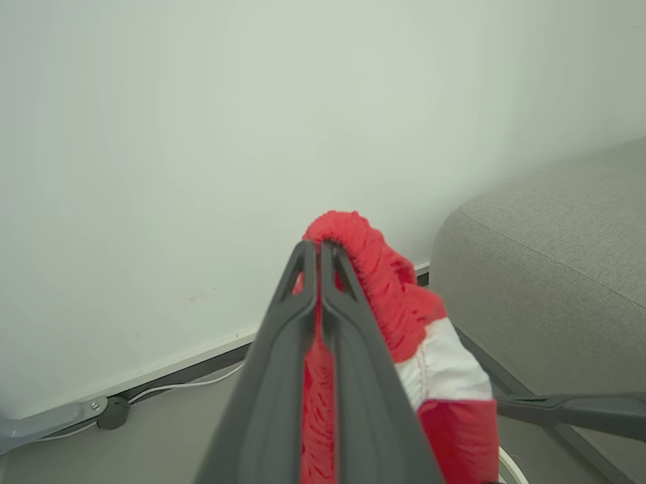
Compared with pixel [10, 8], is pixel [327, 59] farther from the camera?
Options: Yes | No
Yes

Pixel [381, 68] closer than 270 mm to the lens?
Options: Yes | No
No

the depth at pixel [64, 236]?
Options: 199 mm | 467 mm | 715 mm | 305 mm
467 mm

